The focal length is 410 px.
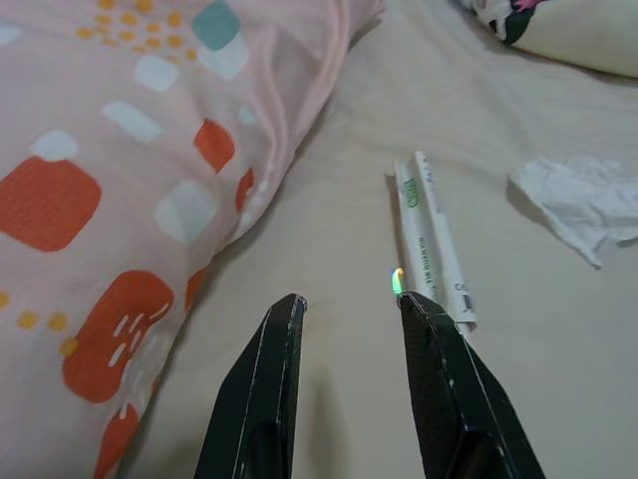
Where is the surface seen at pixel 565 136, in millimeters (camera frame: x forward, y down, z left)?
(340, -90, -203)

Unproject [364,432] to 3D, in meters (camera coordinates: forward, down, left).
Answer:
(0.197, 0.090, -0.020)

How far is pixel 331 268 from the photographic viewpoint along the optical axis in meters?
0.251

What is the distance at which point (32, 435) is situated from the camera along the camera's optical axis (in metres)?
0.118

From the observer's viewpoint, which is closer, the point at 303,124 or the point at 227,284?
the point at 227,284

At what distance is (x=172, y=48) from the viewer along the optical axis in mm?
205

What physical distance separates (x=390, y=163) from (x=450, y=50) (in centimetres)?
19.2

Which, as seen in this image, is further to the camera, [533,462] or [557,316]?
[557,316]

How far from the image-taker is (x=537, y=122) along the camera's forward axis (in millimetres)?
351

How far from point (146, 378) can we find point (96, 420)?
3.1 centimetres

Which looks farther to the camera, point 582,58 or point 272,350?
point 582,58

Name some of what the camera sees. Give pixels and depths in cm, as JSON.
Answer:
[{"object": "tube", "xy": [431, 240], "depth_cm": 24.9}]

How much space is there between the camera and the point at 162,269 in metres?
0.160

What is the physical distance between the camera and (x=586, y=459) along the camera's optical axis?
0.196 m

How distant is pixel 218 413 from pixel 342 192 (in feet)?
0.765

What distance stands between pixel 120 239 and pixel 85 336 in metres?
0.034

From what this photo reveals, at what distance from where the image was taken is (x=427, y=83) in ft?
1.251

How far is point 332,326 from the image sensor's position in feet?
0.750
